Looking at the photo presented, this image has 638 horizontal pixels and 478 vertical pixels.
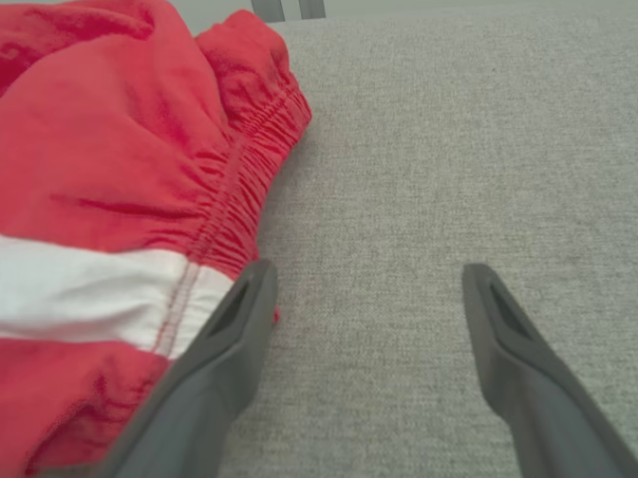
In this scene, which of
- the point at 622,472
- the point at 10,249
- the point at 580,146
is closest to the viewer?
the point at 622,472

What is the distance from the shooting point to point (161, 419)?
68 millimetres

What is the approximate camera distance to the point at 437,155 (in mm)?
186

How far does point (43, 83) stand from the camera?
0.466ft

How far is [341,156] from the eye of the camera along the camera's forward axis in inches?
7.62

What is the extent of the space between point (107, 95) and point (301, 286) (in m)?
0.080

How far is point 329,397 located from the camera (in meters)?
0.125

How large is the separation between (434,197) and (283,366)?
0.268 feet

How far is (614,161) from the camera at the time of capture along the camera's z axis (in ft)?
0.557

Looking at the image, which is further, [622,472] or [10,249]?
[10,249]

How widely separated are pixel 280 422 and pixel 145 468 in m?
0.064

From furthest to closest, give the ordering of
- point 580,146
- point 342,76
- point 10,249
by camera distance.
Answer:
point 342,76
point 580,146
point 10,249

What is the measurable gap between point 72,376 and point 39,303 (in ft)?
0.056

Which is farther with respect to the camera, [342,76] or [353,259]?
[342,76]

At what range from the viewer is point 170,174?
0.118 m

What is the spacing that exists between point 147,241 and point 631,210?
0.153 m

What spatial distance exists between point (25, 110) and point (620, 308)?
178 millimetres

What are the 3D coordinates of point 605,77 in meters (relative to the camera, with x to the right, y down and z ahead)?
(0.138, -0.078, 0.213)

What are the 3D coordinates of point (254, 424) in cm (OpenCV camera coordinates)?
(-1.6, 4.8, 12.3)

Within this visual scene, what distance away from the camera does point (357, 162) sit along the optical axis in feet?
0.619

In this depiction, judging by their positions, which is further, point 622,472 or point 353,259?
point 353,259

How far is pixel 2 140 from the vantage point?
128 millimetres

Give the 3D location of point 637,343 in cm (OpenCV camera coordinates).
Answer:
(8.7, 2.9, 12.1)
